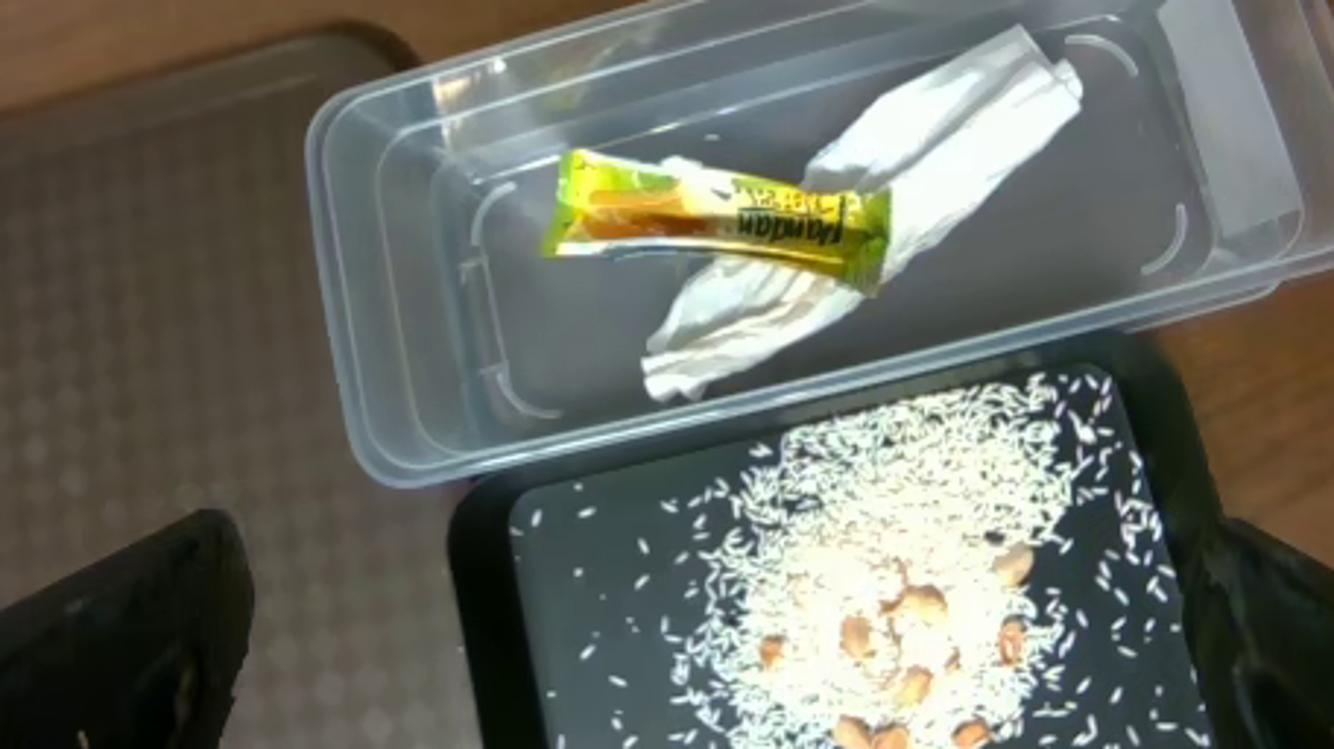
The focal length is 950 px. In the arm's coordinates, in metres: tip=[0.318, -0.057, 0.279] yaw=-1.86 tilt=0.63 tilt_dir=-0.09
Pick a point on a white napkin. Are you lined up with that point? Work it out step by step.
White napkin: pixel (952, 133)
Going straight down, the gripper lands at: (809, 478)
Error right in the picture ≈ 0.056 m
Error up in the picture ≈ 0.130 m
Picture right, in the arm's axes = (cos(yaw), sin(yaw)) = (cos(-1.86), sin(-1.86)) = (-0.285, -0.958)
Picture up, in the arm's axes = (-sin(yaw), cos(yaw)) = (0.958, -0.285)
Move = error right × picture right + error up × picture up = 0.056 × (-0.285, -0.958) + 0.130 × (0.958, -0.285) = (0.109, -0.091) m
Goal = tip + move = (0.318, -0.057) + (0.109, -0.091) = (0.427, -0.148) m
Length of the move = √(0.109² + (-0.091)²) = 0.142 m
Lined up (within 0.02 m)? 0.142 ≥ 0.02, so no
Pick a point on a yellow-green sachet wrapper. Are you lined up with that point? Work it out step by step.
Yellow-green sachet wrapper: pixel (639, 209)
Going straight down, the gripper lands at: (809, 478)
Error right in the picture ≈ -0.064 m
Error up in the picture ≈ 0.102 m
Picture right, in the arm's axes = (cos(yaw), sin(yaw)) = (cos(-1.86), sin(-1.86)) = (-0.285, -0.958)
Picture up, in the arm's axes = (-sin(yaw), cos(yaw)) = (0.958, -0.285)
Move = error right × picture right + error up × picture up = -0.064 × (-0.285, -0.958) + 0.102 × (0.958, -0.285) = (0.116, 0.032) m
Goal = tip + move = (0.318, -0.057) + (0.116, 0.032) = (0.434, -0.025) m
Length of the move = √(0.116² + 0.032²) = 0.120 m
Lined up (within 0.02 m)? 0.120 ≥ 0.02, so no
